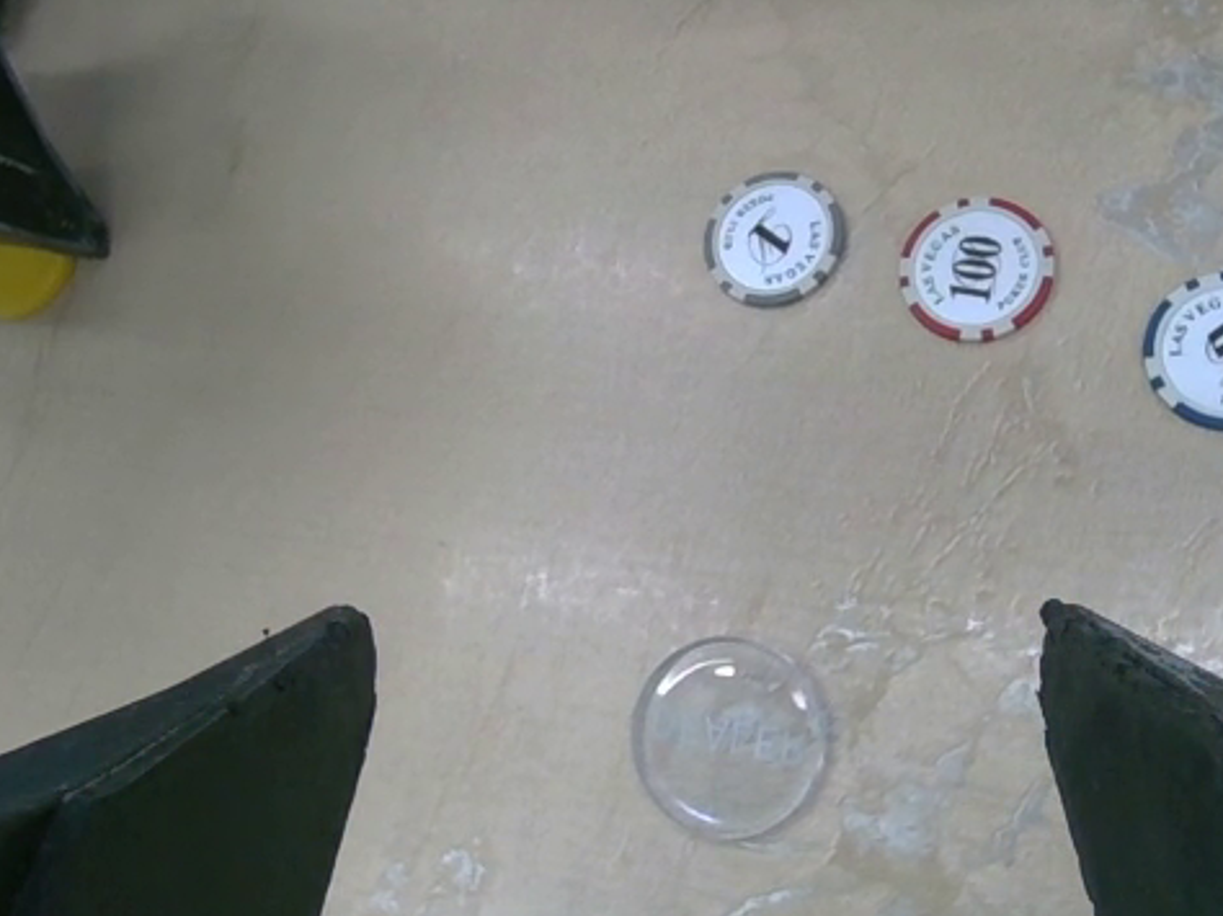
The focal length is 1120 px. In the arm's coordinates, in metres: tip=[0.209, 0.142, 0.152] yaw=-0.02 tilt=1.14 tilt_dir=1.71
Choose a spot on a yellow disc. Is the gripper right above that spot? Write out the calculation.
Yellow disc: pixel (14, 274)
Spot straight below the gripper: (892, 708)
Gap right in the image: about -0.302 m
Gap up in the image: about 0.154 m
Image right, in the arm's axes = (cos(yaw), sin(yaw)) = (cos(-0.02), sin(-0.02)) = (1.000, -0.020)
Image up, in the arm's axes = (-sin(yaw), cos(yaw)) = (0.020, 1.000)
Move = gap right * image right + gap up * image up = -0.302 * (1.000, -0.020) + 0.154 * (0.020, 1.000) = (-0.299, 0.160) m
Target = tip + move = (0.209, 0.142) + (-0.299, 0.160) = (-0.090, 0.302) m
Length of the move = sqrt((-0.299)^2 + 0.160^2) = 0.339 m
Lined up (within 0.02 m)? 0.339 >= 0.02, so no
